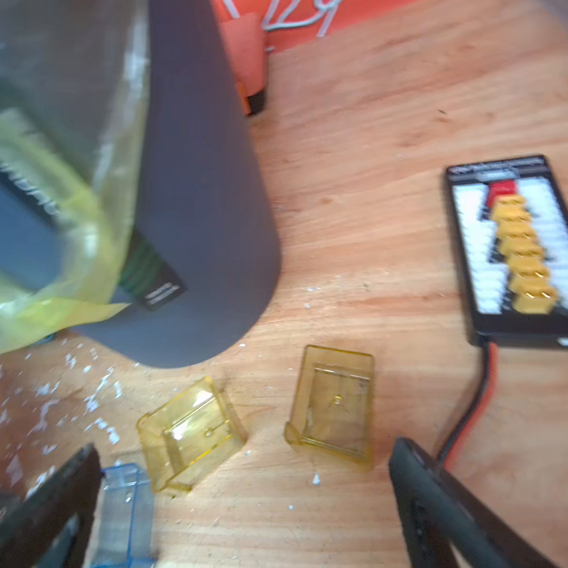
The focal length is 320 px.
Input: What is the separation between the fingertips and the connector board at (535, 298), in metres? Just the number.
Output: 0.199
